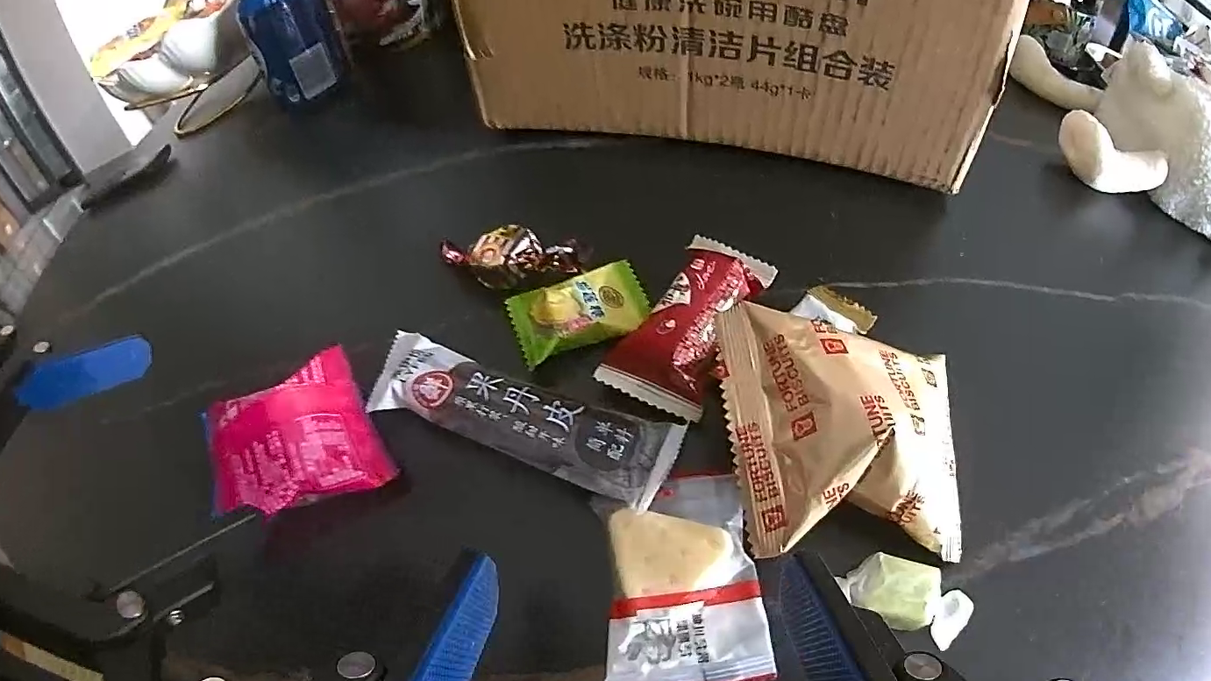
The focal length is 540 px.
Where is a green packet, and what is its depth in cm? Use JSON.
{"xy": [598, 304], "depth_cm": 17.8}
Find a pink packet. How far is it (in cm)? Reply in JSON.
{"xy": [302, 438], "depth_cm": 14.7}
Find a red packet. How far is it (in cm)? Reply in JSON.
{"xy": [662, 364], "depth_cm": 16.1}
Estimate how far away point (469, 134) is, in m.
0.251
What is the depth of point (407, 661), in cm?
7.6
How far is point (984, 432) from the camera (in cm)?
16.0
